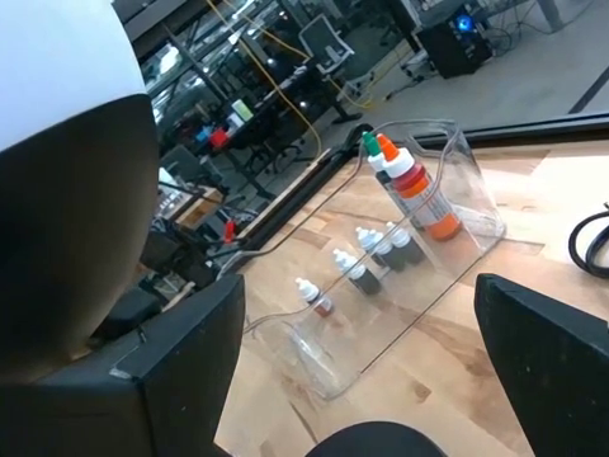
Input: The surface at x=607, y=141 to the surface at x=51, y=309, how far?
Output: Roughly 0.418 m
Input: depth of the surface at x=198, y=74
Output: Roughly 4.167 m
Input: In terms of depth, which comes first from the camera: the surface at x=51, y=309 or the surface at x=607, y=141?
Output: The surface at x=51, y=309
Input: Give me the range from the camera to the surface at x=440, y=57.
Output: Roughly 3.492 m
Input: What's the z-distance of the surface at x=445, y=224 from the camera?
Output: Roughly 0.343 m
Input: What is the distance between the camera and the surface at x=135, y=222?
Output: Roughly 0.135 m
